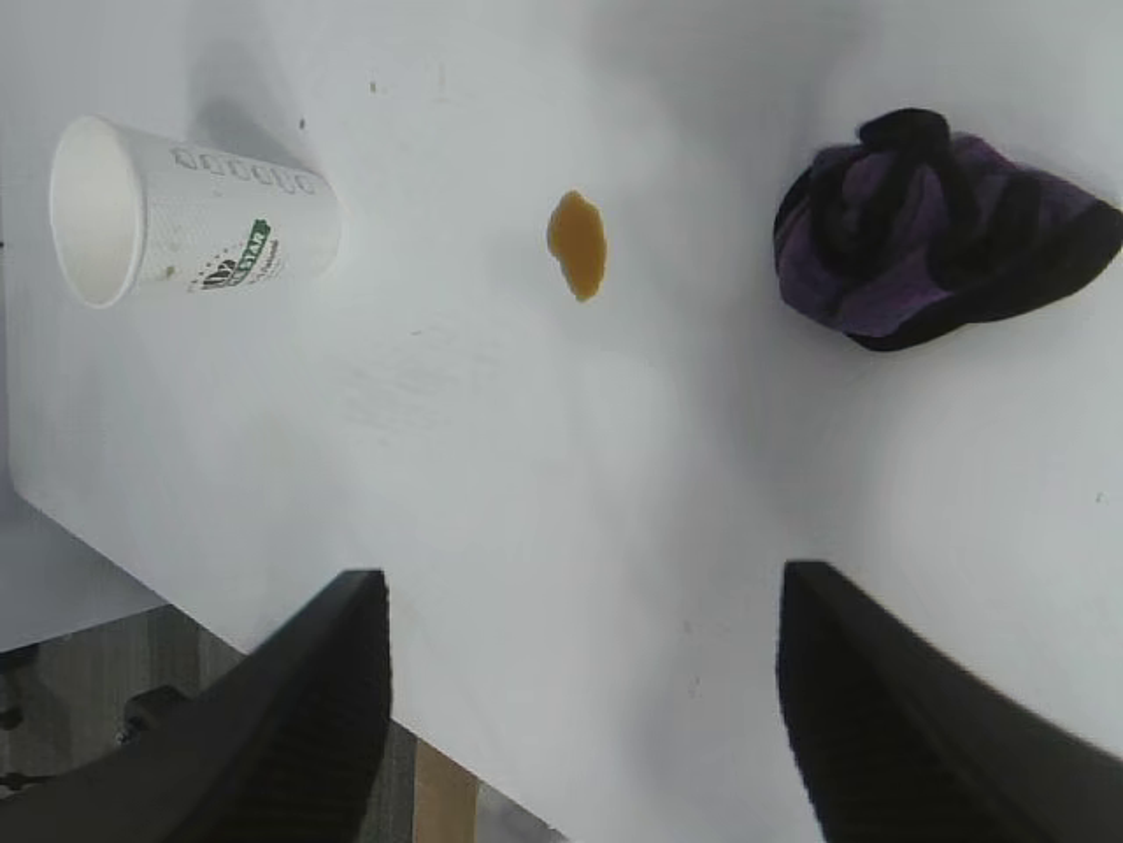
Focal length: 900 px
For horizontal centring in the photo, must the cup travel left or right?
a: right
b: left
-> a
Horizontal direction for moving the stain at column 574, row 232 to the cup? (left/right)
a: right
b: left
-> b
